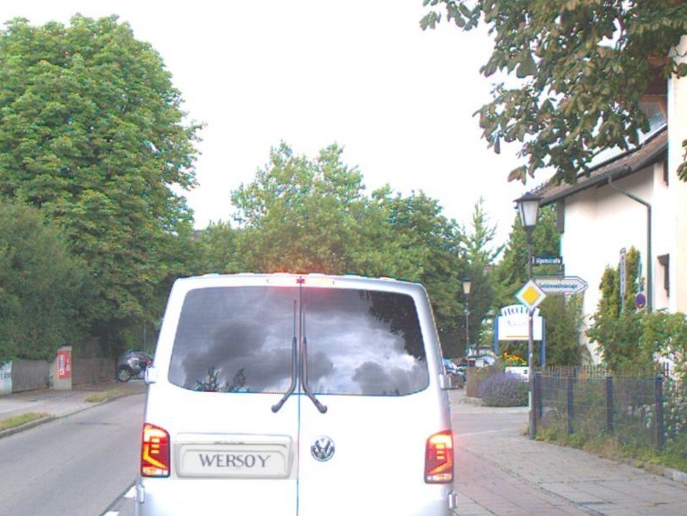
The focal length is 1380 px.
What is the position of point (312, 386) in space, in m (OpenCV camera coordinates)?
(-0.17, 0.67, 7.52)

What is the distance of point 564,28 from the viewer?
357 inches

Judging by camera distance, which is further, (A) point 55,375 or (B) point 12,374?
(A) point 55,375

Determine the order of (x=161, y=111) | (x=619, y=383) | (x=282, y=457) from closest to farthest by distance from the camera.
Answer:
(x=282, y=457), (x=619, y=383), (x=161, y=111)

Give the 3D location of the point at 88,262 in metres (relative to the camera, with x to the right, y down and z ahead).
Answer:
(-9.84, 0.15, 52.80)

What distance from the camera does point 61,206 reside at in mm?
51854

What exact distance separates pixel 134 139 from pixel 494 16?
45614 mm

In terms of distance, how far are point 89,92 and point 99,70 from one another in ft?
6.54

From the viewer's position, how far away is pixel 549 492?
1551 centimetres

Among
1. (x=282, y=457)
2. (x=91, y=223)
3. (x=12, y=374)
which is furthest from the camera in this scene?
(x=91, y=223)

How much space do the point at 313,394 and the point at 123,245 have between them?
4647 centimetres

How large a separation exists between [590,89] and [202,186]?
50007 mm

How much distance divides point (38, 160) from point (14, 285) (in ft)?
41.2

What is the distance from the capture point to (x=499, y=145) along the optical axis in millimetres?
11568

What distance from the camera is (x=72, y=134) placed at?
2103 inches

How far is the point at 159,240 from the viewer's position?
5583 cm

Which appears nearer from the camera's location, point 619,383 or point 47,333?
point 619,383

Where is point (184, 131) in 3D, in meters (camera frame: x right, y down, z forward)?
(-6.84, -5.16, 59.41)

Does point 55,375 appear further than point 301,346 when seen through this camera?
Yes

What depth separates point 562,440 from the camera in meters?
22.9

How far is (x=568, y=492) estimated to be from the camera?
15.4m

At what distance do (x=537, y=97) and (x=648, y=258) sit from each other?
1332 inches

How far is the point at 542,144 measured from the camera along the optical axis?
436 inches
